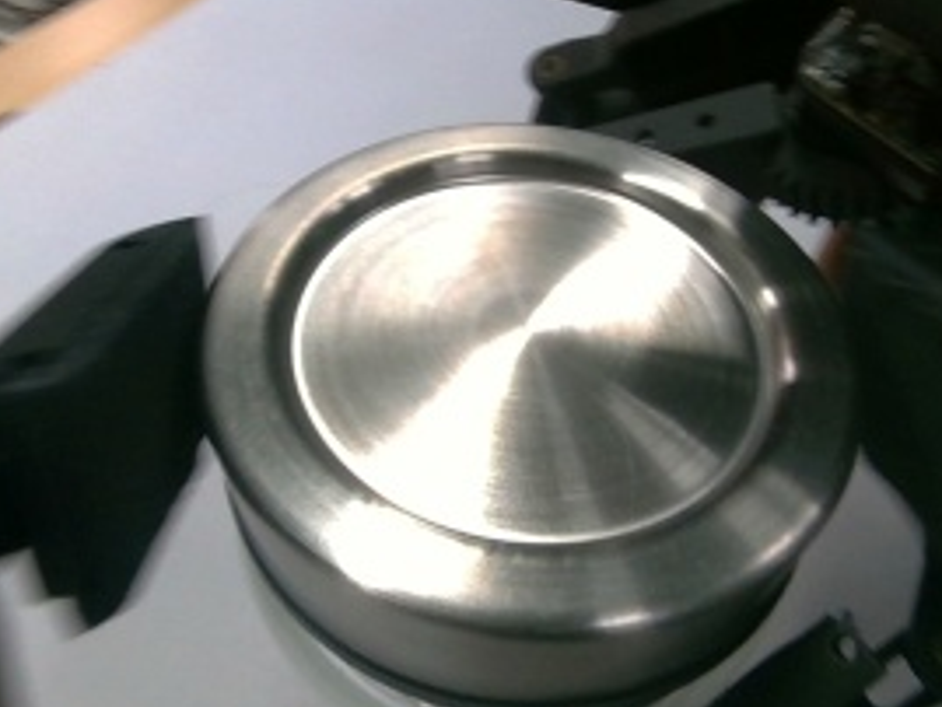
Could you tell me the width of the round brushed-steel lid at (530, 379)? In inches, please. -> About 2.5 inches across.
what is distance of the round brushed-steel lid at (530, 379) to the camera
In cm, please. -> Looks like 8.0 centimetres.
